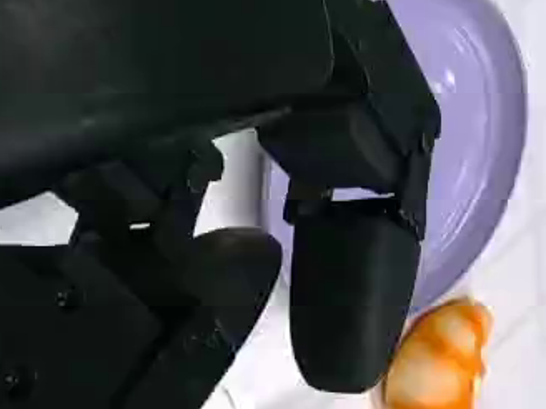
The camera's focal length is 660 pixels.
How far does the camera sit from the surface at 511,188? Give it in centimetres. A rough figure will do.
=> Depth: 42 cm.
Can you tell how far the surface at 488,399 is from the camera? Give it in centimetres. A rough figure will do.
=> About 54 cm.
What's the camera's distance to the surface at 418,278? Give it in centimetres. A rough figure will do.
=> Maybe 42 cm.
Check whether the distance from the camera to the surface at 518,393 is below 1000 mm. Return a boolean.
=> True
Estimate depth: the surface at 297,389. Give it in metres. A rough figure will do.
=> Somewhere near 0.39 m.
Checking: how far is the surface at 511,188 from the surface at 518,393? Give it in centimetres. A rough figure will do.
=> I get 24 cm.
